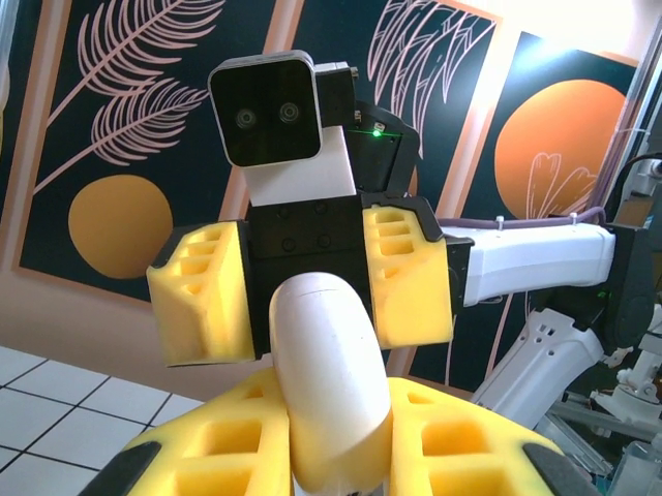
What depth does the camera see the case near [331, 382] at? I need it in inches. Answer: 2.7 in
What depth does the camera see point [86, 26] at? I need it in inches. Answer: 25.5 in
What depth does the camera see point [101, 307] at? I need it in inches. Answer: 27.7 in
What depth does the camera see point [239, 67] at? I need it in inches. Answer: 6.2 in
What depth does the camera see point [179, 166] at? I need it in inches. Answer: 26.9 in
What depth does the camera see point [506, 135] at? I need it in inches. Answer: 27.3 in
